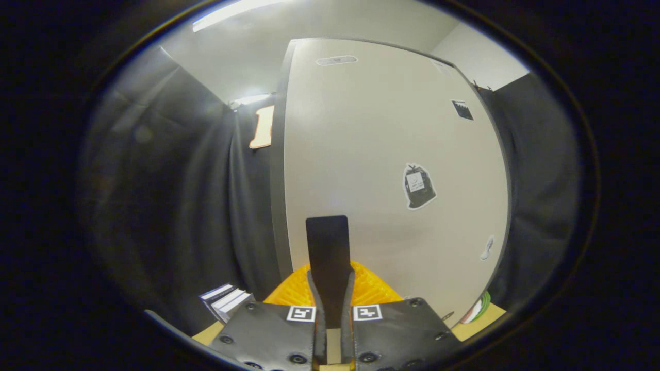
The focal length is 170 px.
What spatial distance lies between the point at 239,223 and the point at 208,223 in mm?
152

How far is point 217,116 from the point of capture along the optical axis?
24.43 inches

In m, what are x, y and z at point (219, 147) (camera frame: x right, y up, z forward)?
(-0.550, 0.248, 0.646)

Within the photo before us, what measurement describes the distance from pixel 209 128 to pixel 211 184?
1.031 ft

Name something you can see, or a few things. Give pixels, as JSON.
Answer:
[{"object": "small dark square marker", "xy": [462, 109]}, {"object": "dark edge strip", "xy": [277, 175]}, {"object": "shoe cabinet door", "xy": [391, 170]}, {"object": "sticker", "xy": [418, 186]}, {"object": "black curtain", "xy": [170, 196]}]

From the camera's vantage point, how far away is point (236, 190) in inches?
26.77

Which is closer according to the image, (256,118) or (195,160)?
(195,160)

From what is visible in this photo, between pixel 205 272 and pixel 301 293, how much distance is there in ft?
2.329

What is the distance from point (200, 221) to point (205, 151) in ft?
1.145

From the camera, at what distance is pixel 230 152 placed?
701mm

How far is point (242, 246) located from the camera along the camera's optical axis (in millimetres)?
649

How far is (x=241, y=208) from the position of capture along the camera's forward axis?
2.208 ft

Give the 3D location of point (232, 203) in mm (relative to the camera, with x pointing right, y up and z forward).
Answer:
(-463, -57, 668)

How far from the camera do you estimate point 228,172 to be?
68.9 centimetres

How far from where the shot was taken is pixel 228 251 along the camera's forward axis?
612mm

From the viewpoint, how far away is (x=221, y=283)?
50.7 centimetres
